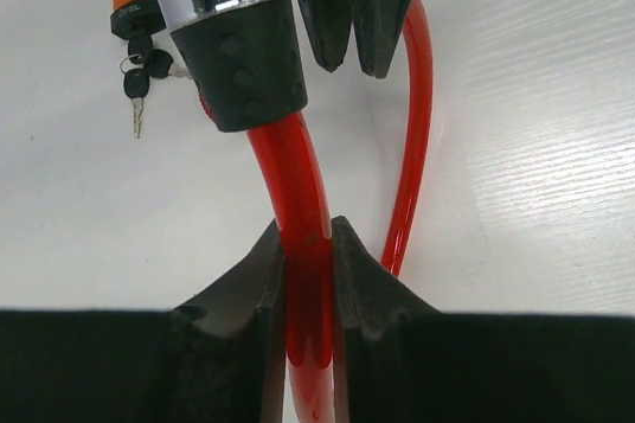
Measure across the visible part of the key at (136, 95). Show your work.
True size ≈ 5.4 cm
Endpoints: (136, 68), (136, 138)
Size in the image = 138 − 68 = 70 px
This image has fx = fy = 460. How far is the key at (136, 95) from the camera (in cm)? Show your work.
Depth = focal length × true size / size in the image = 460 × 5.4 / 70 = 35.5 cm
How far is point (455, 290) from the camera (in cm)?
25.9
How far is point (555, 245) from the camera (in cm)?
24.3
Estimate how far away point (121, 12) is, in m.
0.344
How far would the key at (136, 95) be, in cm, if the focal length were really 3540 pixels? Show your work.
Depth = focal length × true size / size in the image = 3540 × 5.4 / 70 = 273.1 cm
